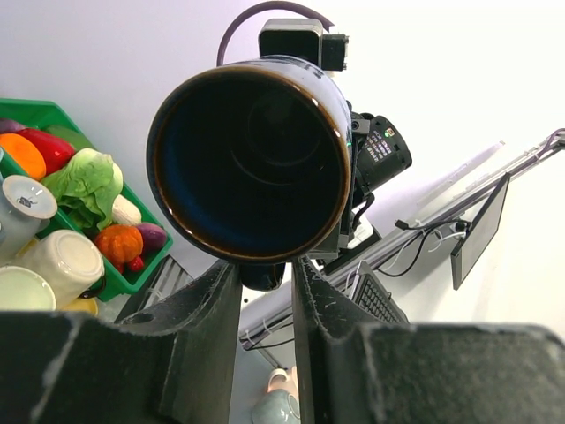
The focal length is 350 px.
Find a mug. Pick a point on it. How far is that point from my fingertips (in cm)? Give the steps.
Where the fingertips would meet: pixel (267, 255), depth ≈ 14.9 cm
Mug: pixel (250, 140), depth ≈ 13.5 cm
Ahead = object depth − fingertip depth = 13.5 − 14.9 = -1.4 cm
Right of the fingertips ≈ -0.6 cm
Down from the fingertips ≈ -4.6 cm
Straight-line distance = √(ahead² + right² + down²) = √((-1.4)² + (-0.6)² + (-4.6)²) = 4.8 cm
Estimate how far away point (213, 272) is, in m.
0.112
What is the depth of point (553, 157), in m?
0.832
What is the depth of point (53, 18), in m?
0.661
